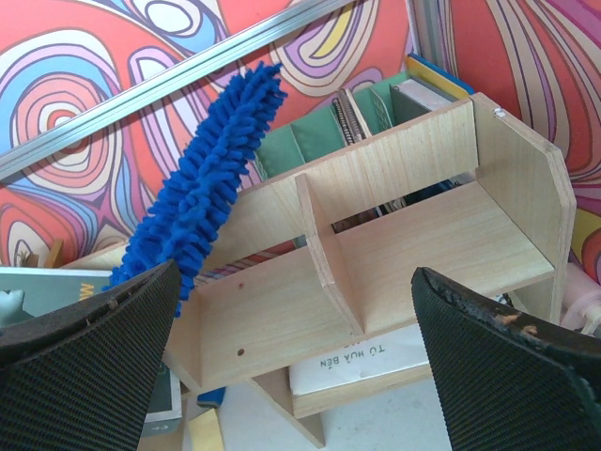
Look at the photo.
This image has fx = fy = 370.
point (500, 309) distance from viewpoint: 9.6 centimeters
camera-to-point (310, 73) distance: 65.3 centimeters
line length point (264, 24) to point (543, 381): 59.6 centimeters
